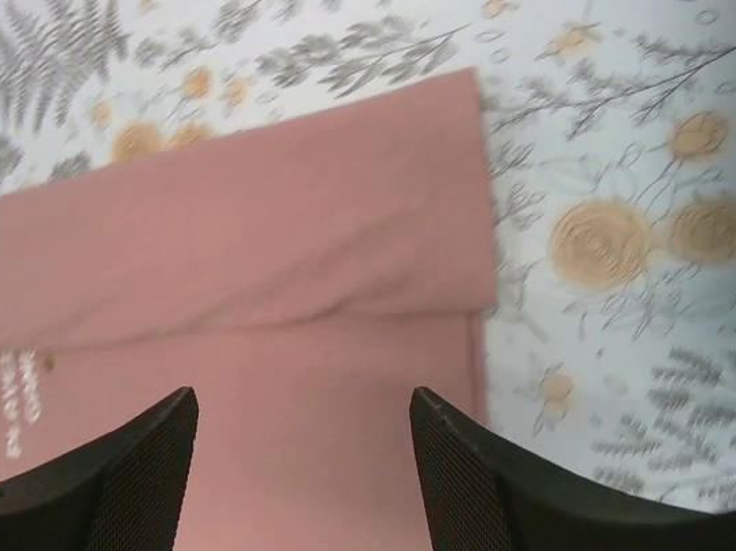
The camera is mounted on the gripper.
[INFO] forward reach from the fingertips to the pink cloth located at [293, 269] (millimeters): 126
[INFO] sideways move to the pink cloth (millimeters; use signs: + is right): -6
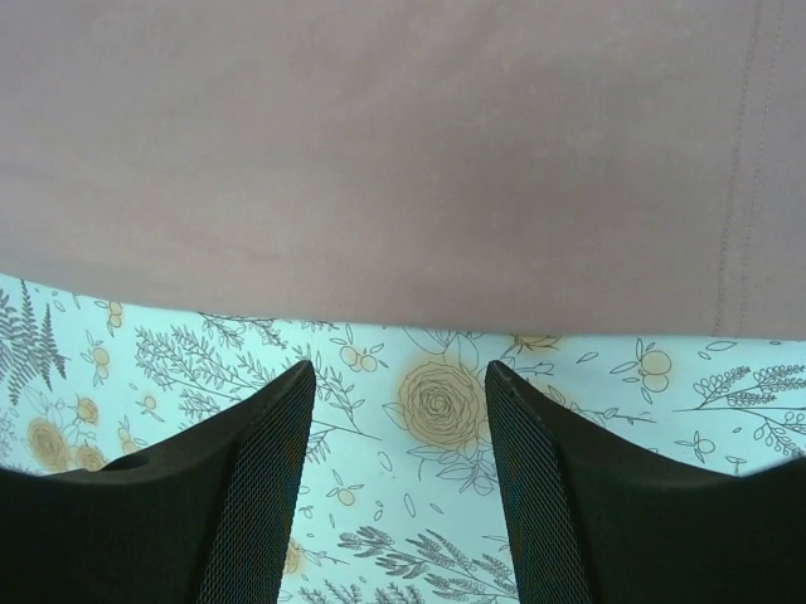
[INFO] forward reach from the fingertips to the wrinkled pink cloth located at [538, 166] (millimeters): 77
[INFO] sideways move to the wrinkled pink cloth (millimeters; count right as positive): 51
